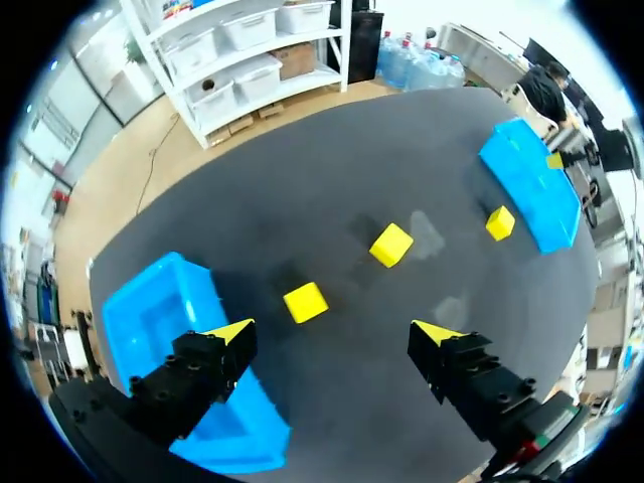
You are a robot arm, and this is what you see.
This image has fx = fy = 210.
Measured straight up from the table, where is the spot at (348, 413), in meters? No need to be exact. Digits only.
0.00

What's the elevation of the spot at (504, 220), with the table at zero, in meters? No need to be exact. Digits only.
0.03

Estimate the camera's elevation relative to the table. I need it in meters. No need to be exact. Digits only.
0.23

